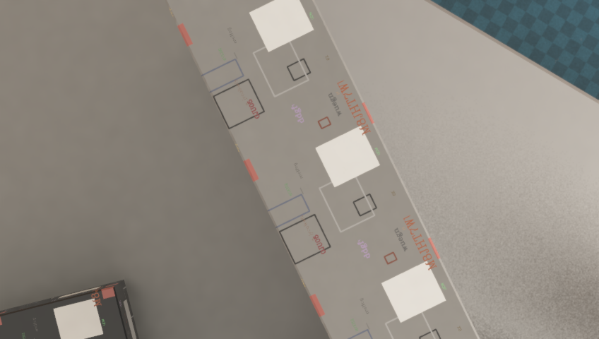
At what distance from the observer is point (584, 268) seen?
107.6 cm

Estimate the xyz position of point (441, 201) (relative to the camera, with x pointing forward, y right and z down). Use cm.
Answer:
(107.6, 7.8, 1.8)

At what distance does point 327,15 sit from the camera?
1.08m

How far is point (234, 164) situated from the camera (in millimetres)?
1076

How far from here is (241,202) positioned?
3.531 ft

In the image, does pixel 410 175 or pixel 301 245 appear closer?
pixel 301 245

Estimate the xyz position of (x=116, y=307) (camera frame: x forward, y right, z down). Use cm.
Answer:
(101.8, -9.5, 7.1)

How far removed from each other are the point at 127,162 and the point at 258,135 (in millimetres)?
314

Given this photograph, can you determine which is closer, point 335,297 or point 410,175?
point 335,297

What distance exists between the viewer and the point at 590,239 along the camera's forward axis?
3.531 feet

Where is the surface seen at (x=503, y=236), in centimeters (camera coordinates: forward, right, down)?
(107.6, 11.1, 3.7)

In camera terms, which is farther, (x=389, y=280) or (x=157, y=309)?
(x=157, y=309)

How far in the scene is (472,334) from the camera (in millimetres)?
772

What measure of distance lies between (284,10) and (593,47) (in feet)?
4.15

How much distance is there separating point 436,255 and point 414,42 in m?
0.32

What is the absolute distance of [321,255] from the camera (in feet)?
2.53

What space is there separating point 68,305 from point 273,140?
28.2 cm

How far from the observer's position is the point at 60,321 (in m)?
1.02

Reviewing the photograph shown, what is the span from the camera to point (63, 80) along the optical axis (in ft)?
3.53

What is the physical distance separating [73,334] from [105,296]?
0.085ft

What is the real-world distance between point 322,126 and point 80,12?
337mm
